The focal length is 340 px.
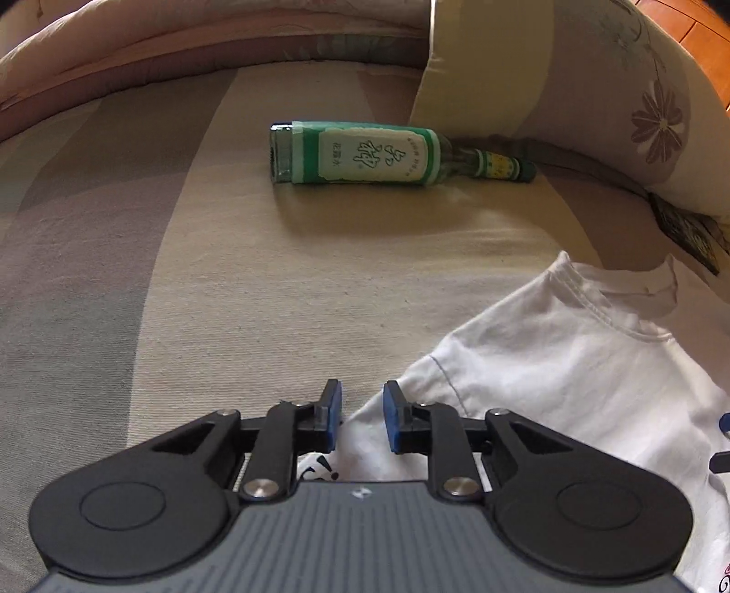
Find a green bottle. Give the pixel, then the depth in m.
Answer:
[378,153], 0.233 m

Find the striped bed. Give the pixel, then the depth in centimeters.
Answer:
(182,296), 18.8 centimeters

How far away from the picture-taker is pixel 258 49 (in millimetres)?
379

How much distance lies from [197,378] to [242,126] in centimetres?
26.0

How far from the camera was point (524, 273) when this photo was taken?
22.7 cm

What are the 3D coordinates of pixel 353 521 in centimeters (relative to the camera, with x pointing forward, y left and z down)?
(5.0, 0.1, 3.6)

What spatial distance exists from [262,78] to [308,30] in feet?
0.332

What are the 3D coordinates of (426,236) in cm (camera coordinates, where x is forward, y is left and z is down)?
(23.6, -4.6, -5.1)

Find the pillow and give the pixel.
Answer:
(570, 91)

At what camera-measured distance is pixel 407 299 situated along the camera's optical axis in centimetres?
20.5

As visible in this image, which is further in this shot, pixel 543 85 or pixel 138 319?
pixel 543 85

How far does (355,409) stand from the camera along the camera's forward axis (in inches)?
6.53

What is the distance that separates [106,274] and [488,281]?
267 mm

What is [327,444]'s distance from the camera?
0.099 meters

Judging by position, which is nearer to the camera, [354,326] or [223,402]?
[223,402]

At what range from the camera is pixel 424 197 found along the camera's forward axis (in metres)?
0.260

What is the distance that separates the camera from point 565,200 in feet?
0.930

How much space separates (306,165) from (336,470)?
0.198m

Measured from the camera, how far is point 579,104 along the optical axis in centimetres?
24.1

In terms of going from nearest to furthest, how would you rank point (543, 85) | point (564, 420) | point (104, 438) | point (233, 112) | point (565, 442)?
1. point (565, 442)
2. point (104, 438)
3. point (564, 420)
4. point (543, 85)
5. point (233, 112)
